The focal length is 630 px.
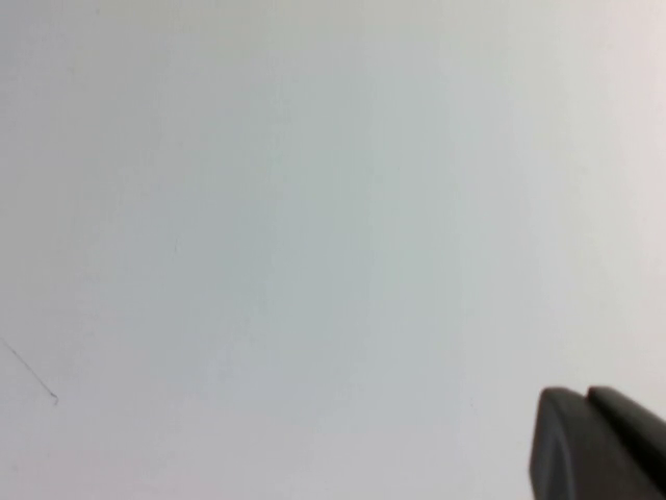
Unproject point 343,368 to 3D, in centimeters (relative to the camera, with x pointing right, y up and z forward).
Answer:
(0.8, -6.9, 41.4)

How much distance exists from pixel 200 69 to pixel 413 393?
0.25m

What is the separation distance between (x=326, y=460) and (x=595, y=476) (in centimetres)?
34.6

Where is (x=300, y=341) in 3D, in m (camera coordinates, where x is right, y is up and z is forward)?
(-0.020, -0.051, 0.412)

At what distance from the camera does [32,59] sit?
40.1 centimetres

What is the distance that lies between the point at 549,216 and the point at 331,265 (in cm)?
14.6

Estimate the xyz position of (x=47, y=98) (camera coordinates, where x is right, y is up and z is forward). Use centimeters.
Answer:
(-17.9, 10.4, 40.2)

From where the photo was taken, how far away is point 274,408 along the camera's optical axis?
0.41 metres

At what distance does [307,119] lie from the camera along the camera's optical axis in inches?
16.03

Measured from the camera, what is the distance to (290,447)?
413mm

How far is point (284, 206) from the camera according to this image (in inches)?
16.09

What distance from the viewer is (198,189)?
0.41m

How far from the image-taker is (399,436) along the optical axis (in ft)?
1.36

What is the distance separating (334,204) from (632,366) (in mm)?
223

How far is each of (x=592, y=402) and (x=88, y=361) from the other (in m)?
0.36

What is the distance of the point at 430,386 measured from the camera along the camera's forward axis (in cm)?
41.5

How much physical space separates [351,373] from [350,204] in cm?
11.1

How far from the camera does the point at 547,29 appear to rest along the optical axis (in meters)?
0.41
